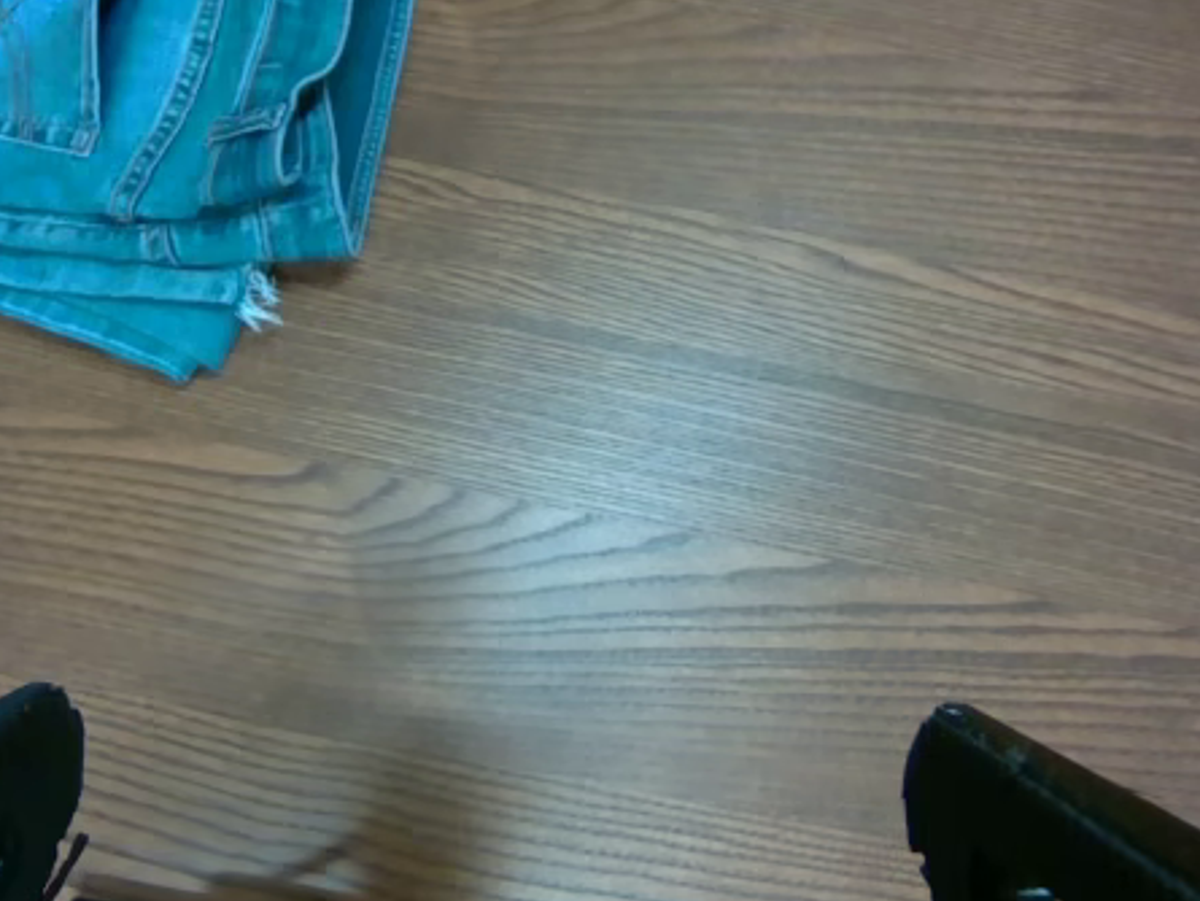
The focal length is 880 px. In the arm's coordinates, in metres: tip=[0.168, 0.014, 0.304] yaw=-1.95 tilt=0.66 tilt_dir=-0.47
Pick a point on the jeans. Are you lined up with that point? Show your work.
Jeans: pixel (95, 144)
Where the gripper would land if it went straight down: (448, 635)
Offset right in the image ≈ -0.166 m
Offset up in the image ≈ 0.218 m
Image right, in the arm's axes = (cos(yaw), sin(yaw)) = (cos(-1.95), sin(-1.95)) = (-0.370, -0.929)
Image up, in the arm's axes = (-sin(yaw), cos(yaw)) = (0.929, -0.370)
Move = offset right × image right + offset up × image up = -0.166 × (-0.370, -0.929) + 0.218 × (0.929, -0.370) = (0.264, 0.074) m
Goal = tip + move = (0.168, 0.014) + (0.264, 0.074) = (0.432, 0.088) m
Distance to move = √(0.264² + 0.074²) = 0.274 m
Lined up (within 0.02 m)? 0.274 ≥ 0.02, so no
